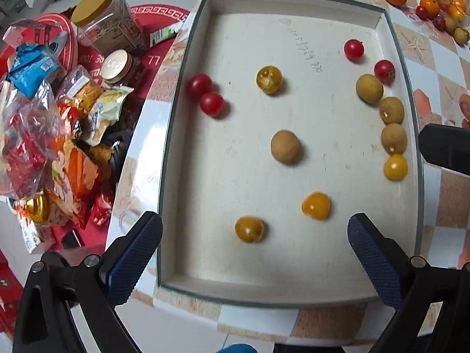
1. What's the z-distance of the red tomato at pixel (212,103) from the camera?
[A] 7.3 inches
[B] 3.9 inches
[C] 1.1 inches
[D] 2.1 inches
A
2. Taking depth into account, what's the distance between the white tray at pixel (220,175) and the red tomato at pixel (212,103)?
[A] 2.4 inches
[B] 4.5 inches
A
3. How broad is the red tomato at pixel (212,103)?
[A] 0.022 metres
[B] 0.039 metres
A
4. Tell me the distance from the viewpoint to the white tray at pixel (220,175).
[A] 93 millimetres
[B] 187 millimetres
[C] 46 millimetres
B
